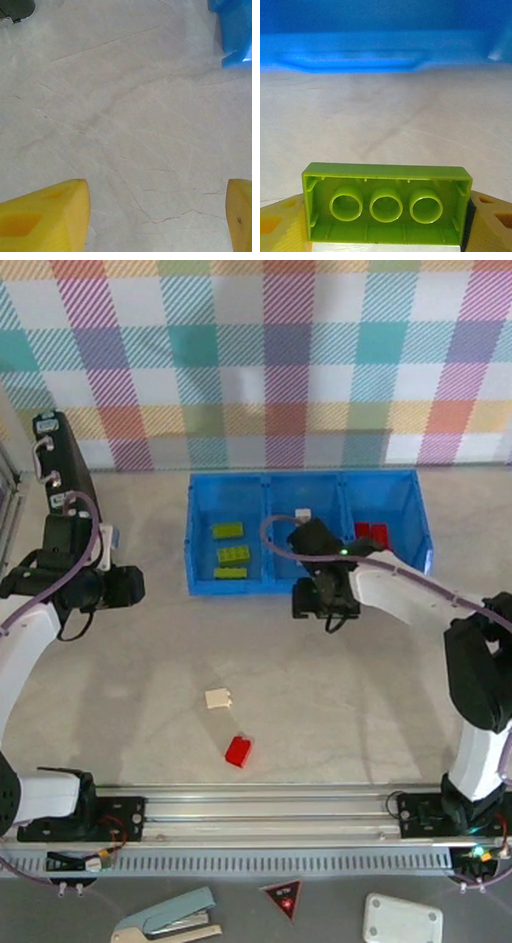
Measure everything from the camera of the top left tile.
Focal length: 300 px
Ignoring sideways offset, the tray at (250, 0) is ahead of the fingertips along the gripper's axis by 153 millimetres.
From the hand's current position, the tray at (250, 0) is to the right.
To line the gripper up with the tray at (250, 0) in its own frame, it must move 33 millimetres up.
